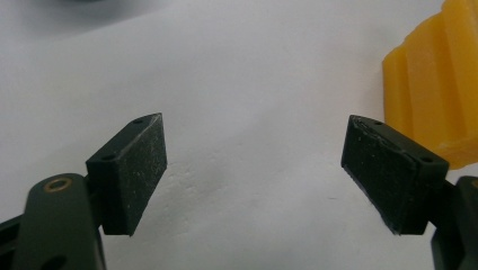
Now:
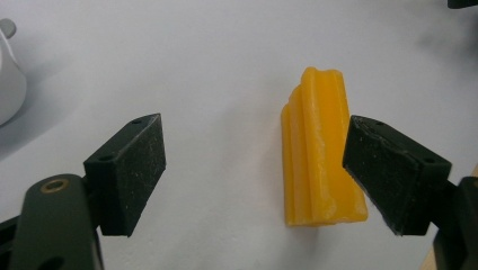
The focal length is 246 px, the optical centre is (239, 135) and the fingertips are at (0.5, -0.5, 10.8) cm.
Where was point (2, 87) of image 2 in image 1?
out of view
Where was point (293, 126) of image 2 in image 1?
[418, 60]
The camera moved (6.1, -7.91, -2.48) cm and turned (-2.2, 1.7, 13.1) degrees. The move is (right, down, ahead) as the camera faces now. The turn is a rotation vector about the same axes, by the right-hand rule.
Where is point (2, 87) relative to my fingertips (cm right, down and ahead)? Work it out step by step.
Match in image 1: out of view, so can't triangulate
Estimated depth ≈ 17.5 cm
Right of the camera ≈ -17.0 cm
Down from the camera ≈ -3.5 cm
Offset = (right, down, depth) - fingertips = (-17.0, -3.5, 17.5) - (0.5, -0.5, 10.8) = (-17.5, -3.0, 6.7) cm
Would closing now pinch that exact spot? no
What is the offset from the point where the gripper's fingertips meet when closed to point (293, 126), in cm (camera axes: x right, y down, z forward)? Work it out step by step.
Match in image 1: (418, 60)
Lens distortion: small
Corrected for the turn = (418, 60) rotated by (2.2, -1.7, -13.1) degrees = (387, 13)
Disparity in y = 13 - 126 = -113 px
Pixels from centre = 13 - 135 = -122 px
Depth = (focal length · move down - pixels from centre · move ahead) / disparity = (246 · (-7.91) - (-122) · (-2.48)) / (-113) = (-1945.86 - 302.56) / (-113) = -2248.42 / (-113) = 19.9 cm
Right of the camera = (x - centre x) · depth / focal length = (293 - 239) · 19.9 / 246 = 4.4 cm
Down from the camera = (y - centre y) · depth / focal length = (126 - 135) · 19.9 / 246 = -0.7 cm
Offset = (right, down, depth) - fingertips = (4.4, -0.7, 19.9) - (0.5, -0.5, 10.8) = (3.9, -0.2, 9.1) cm
Would closing now pinch that exact spot? no
